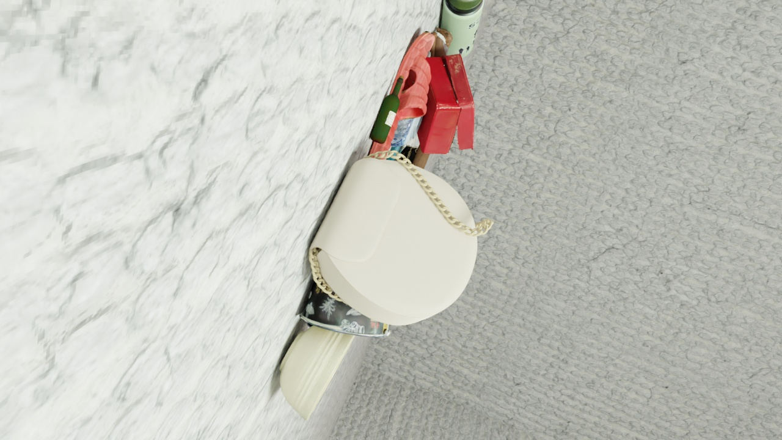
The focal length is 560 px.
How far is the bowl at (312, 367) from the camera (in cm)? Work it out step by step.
Edge pixels: (350, 335), (303, 419)
Actual span ≈ 14.5 cm
Span in pixels = sqrt((350 - 303)^2 + (419 - 335)^2) = 96 px
Depth = focal length * actual span / span in pixels = 560 * 14.5 / 96 = 84.6 cm
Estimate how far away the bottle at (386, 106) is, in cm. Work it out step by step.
Edge pixels: (401, 77), (376, 142)
Actual span ≈ 10.5 cm
Span in pixels = sqrt((401 - 376)^2 + (142 - 77)^2) = 70 px
Depth = focal length * actual span / span in pixels = 560 * 10.5 / 70 = 84.0 cm
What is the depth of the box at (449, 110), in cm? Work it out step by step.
Edge pixels: (448, 55), (445, 153)
Actual span ≈ 18.6 cm
Span in pixels = sqrt((448 - 445)^2 + (153 - 55)^2) = 98 px
Depth = focal length * actual span / span in pixels = 560 * 18.6 / 98 = 106.3 cm
